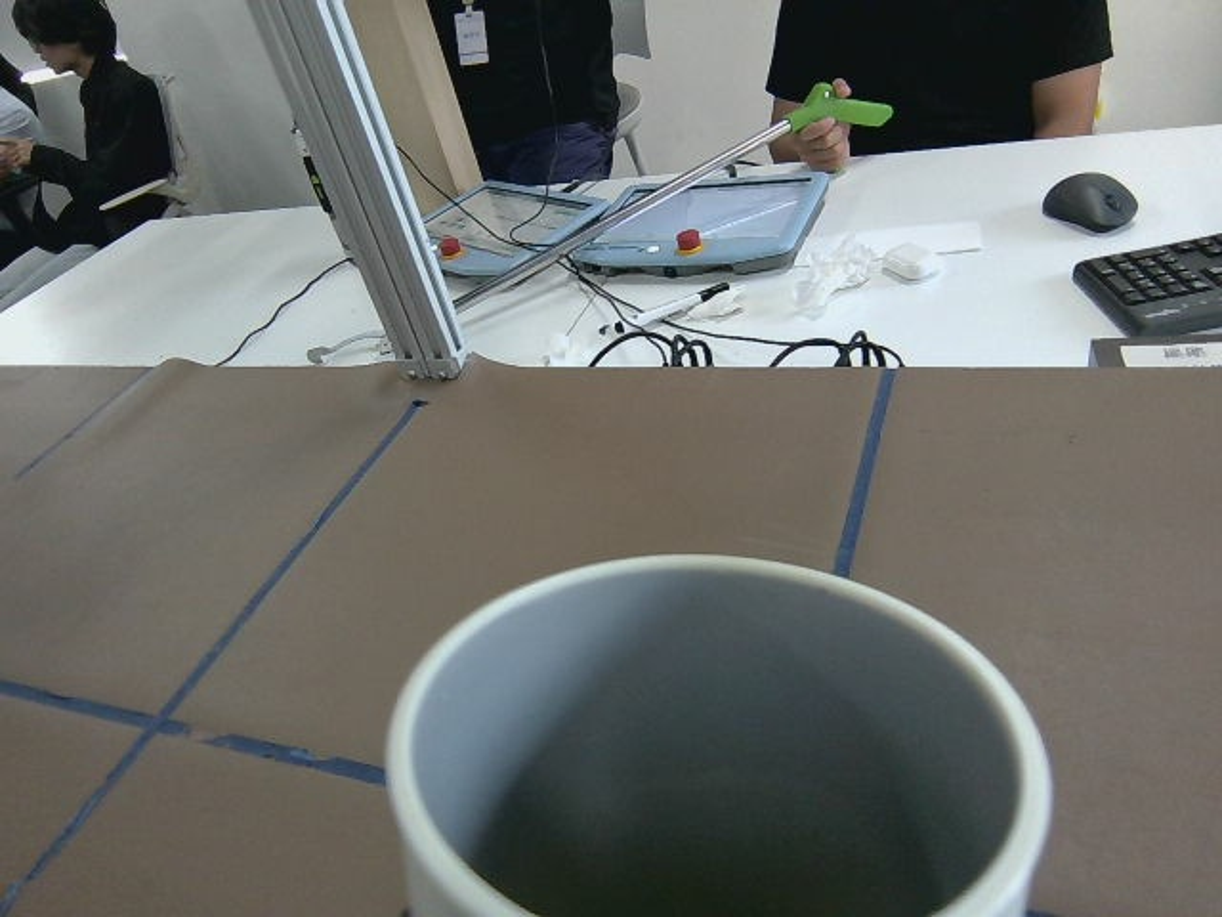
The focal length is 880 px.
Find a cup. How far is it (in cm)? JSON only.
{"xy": [642, 736], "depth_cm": 15.7}
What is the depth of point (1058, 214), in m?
1.000
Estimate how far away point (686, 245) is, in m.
1.072
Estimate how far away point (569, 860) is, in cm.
15.7
